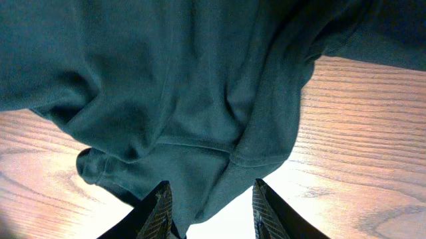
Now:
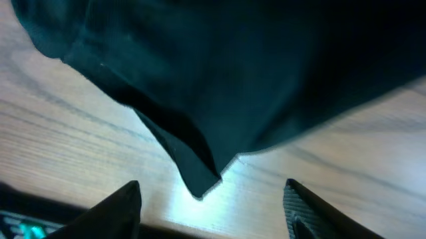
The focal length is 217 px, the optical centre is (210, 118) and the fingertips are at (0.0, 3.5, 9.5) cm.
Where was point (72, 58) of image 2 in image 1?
[99, 183]
